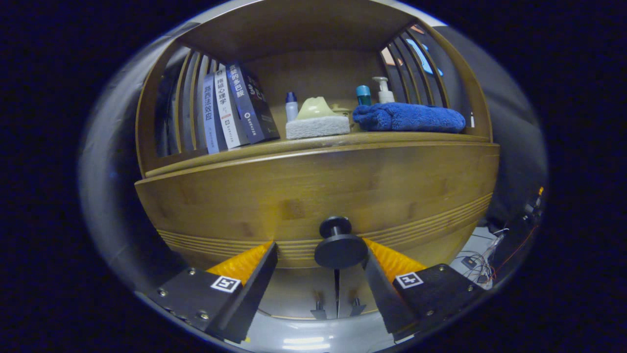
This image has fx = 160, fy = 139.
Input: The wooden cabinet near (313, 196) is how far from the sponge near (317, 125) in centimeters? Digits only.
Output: 8.2
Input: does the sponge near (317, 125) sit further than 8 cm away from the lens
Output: yes
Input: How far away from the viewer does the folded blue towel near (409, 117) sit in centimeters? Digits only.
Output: 17.2
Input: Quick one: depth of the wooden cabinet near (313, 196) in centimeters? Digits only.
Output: 12.1
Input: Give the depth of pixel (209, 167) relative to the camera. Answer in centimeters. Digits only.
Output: 11.5
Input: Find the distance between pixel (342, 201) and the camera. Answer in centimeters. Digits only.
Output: 12.3
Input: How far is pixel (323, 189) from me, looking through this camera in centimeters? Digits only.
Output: 11.9
